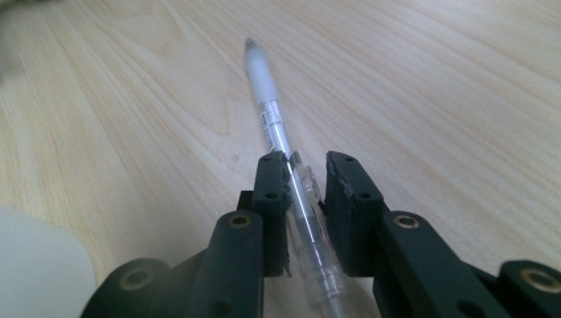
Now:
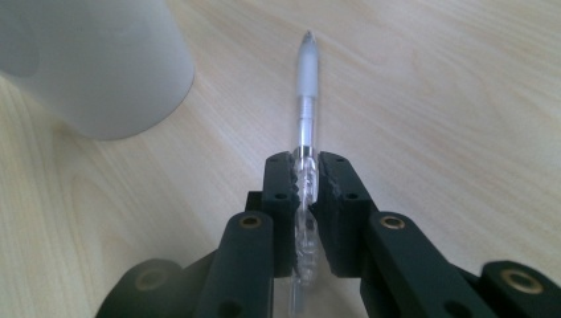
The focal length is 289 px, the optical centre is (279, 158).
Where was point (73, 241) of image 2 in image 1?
out of view
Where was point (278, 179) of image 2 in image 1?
on the gripper
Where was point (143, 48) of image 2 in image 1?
out of view
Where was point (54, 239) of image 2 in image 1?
out of view
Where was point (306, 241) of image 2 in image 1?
moved
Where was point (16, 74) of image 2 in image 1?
out of view
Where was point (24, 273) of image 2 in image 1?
out of view
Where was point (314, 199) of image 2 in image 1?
moved
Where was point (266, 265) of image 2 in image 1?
on the gripper
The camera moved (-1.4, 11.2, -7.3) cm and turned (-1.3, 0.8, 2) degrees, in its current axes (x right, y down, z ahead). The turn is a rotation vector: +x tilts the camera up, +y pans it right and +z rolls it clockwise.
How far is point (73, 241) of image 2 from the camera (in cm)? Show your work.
In image 1: out of view, so can't triangulate
Depth ≈ 13.1 cm
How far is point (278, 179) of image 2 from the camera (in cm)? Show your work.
In image 1: it moves with the camera, so can't triangulate
Depth ≈ 8.5 cm
